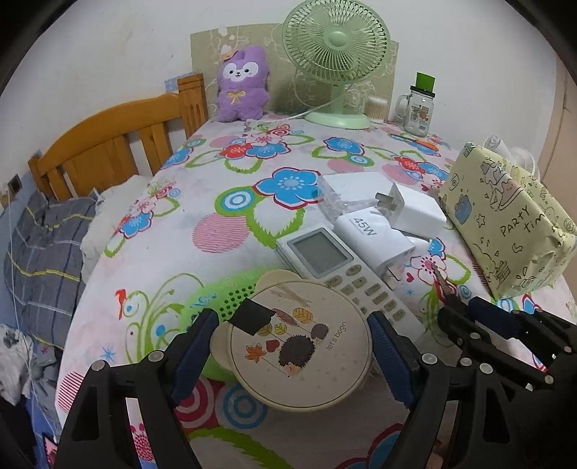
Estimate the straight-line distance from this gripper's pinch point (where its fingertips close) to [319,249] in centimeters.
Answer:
5.5

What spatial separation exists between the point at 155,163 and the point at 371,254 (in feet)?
2.437

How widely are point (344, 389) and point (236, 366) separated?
0.051 metres

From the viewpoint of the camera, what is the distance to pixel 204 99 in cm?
48.8

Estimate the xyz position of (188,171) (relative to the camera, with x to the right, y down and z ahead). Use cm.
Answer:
(-15.4, -12.2, 29.4)

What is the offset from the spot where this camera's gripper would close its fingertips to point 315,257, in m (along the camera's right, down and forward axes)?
(0.018, -0.031, 0.030)

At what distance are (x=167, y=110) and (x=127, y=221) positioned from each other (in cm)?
48.5

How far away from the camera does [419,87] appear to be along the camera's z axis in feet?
1.275

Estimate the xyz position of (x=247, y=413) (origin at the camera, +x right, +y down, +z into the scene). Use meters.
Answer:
(-0.025, 0.094, 0.103)

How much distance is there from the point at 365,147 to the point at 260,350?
1.296ft

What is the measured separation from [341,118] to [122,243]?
49.6 cm

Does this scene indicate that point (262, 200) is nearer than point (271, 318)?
No

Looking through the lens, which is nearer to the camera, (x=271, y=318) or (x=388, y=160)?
(x=271, y=318)

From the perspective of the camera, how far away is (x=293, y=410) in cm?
7.9

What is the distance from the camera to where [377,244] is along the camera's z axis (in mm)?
160

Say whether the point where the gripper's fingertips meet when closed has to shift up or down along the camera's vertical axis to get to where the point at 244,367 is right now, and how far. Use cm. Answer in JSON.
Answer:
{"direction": "down", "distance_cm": 1.9}

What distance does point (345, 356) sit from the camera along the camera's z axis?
98mm

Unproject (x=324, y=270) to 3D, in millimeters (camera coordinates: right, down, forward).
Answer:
(23, 12, 152)

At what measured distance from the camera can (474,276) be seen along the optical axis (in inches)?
6.66

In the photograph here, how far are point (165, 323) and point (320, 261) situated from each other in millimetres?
123

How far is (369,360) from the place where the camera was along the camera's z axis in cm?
9.7

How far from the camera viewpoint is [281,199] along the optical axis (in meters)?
0.238

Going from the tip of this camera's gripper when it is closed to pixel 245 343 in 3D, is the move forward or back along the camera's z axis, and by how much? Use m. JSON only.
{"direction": "back", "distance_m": 0.030}

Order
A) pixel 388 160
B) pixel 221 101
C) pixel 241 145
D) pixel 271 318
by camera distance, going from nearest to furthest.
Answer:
pixel 271 318 → pixel 388 160 → pixel 241 145 → pixel 221 101

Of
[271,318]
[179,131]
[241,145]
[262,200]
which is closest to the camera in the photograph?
[271,318]

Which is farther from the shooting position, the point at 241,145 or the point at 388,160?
the point at 241,145

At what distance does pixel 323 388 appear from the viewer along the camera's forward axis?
3.41 inches
